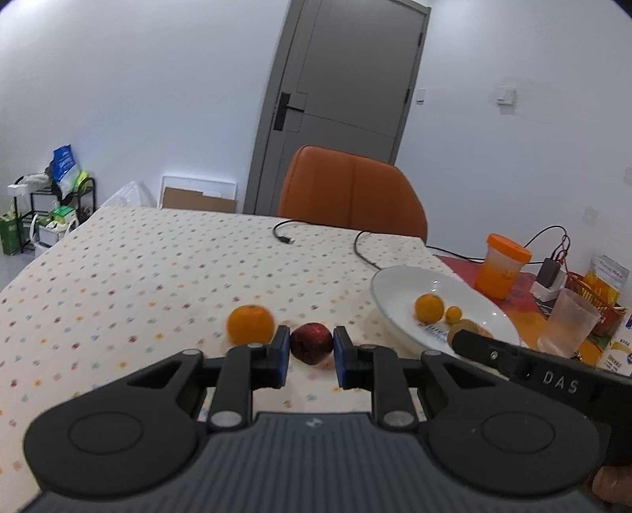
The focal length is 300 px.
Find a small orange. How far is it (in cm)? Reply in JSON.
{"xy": [251, 323], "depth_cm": 24.2}
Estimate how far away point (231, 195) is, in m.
1.668
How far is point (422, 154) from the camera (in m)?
1.508
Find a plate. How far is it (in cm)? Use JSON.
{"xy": [395, 287], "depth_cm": 37.8}
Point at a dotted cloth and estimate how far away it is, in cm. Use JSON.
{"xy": [141, 285], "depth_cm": 29.0}
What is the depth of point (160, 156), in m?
1.485
